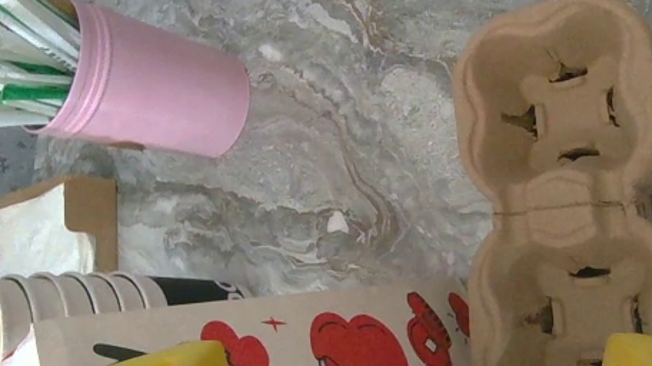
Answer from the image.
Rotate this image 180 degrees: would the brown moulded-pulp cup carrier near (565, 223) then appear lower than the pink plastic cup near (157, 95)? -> No.
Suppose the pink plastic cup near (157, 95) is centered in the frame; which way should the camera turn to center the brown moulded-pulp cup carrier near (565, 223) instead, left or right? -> Right.
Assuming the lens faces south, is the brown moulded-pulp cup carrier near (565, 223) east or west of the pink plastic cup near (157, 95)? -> West.
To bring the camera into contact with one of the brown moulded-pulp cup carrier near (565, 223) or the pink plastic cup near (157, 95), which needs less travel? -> The brown moulded-pulp cup carrier.
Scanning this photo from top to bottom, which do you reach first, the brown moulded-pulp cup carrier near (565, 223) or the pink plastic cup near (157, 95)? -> The pink plastic cup.
